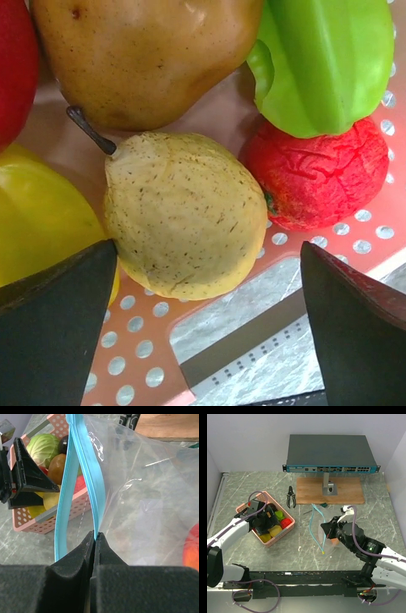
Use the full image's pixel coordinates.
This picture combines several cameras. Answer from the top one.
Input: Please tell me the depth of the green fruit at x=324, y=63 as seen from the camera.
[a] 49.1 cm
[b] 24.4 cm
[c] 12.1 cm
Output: [c] 12.1 cm
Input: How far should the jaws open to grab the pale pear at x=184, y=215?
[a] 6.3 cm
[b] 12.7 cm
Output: [a] 6.3 cm
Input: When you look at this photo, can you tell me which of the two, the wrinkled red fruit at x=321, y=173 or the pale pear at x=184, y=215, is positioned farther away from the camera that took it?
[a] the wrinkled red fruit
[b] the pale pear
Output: [a] the wrinkled red fruit
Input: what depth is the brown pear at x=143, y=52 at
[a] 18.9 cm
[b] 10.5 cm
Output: [b] 10.5 cm
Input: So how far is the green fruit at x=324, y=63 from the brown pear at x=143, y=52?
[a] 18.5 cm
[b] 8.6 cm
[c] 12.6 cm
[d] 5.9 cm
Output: [d] 5.9 cm
